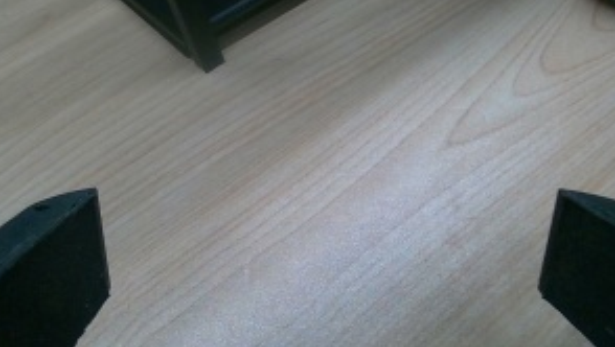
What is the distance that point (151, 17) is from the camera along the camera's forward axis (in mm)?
190

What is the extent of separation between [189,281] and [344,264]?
0.041 meters

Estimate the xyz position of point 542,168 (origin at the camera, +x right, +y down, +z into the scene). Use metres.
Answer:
(0.062, -0.001, 0.124)

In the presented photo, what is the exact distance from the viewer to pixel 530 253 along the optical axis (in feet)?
0.359

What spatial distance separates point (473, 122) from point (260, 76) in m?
0.076

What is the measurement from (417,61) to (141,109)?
10.1cm

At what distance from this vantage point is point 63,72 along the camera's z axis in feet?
0.634

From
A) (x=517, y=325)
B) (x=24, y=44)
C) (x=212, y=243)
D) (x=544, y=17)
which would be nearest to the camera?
(x=517, y=325)

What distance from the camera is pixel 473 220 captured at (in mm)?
117

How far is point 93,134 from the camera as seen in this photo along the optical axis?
0.532ft

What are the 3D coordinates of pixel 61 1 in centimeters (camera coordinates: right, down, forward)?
(-13.5, -9.5, 24.1)

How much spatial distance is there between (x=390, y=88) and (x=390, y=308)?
0.248 ft

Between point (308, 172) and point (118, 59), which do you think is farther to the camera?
point (118, 59)

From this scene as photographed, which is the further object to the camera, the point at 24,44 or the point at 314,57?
the point at 24,44

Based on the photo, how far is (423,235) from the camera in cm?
11.6

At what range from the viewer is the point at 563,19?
162mm

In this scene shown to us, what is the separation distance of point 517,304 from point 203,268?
0.076 m

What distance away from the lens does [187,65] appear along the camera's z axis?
180 millimetres

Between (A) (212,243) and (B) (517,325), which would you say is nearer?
(B) (517,325)

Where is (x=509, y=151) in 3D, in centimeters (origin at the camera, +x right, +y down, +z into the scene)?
(5.5, -0.6, 12.9)

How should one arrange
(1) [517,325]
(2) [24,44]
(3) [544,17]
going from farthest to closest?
(2) [24,44], (3) [544,17], (1) [517,325]

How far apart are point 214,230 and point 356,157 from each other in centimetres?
4.7

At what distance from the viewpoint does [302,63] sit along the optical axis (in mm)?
169
